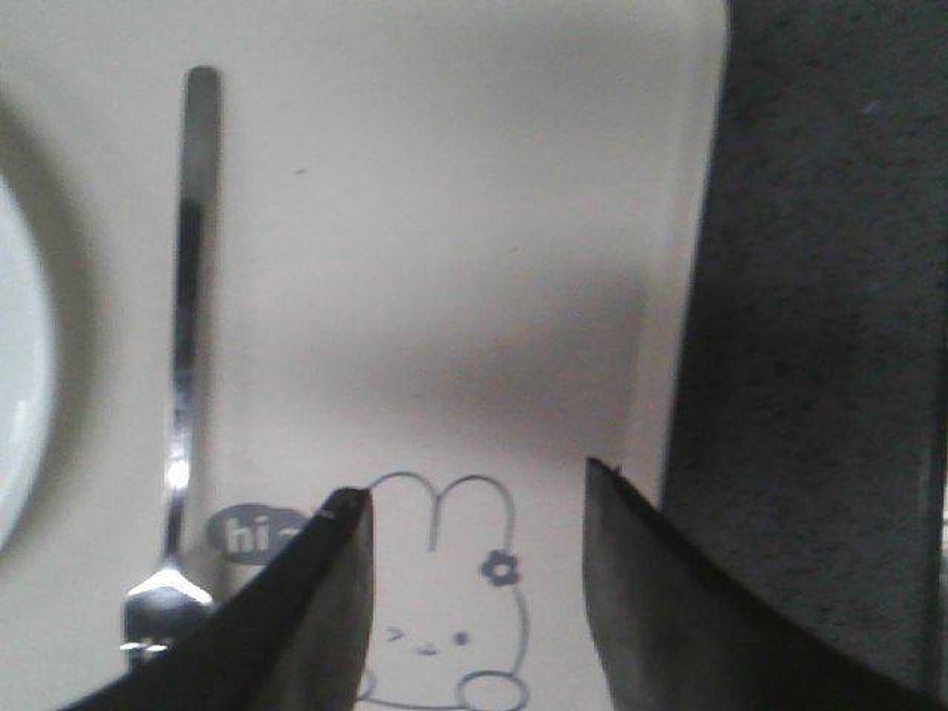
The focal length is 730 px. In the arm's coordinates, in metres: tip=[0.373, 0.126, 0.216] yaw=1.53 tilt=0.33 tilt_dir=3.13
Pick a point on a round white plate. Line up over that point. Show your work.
Round white plate: at (24, 299)
Spot straight below the gripper: (488, 438)
Gap right in the image ≈ -0.128 m
Gap up in the image ≈ 0.044 m
Image right, in the arm's axes = (cos(yaw), sin(yaw)) = (cos(1.53), sin(1.53)) = (0.041, 0.999)
Image up, in the arm's axes = (-sin(yaw), cos(yaw)) = (-0.999, 0.041)
Move = gap right × image right + gap up × image up = -0.128 × (0.041, 0.999) + 0.044 × (-0.999, 0.041) = (-0.049, -0.126) m
Goal = tip + move = (0.373, 0.126) + (-0.049, -0.126) = (0.324, 0.000) m
Length of the move = √((-0.049)² + (-0.126)²) = 0.135 m
Already lined up (within 0.02 m)? 0.135 ≥ 0.02, so no
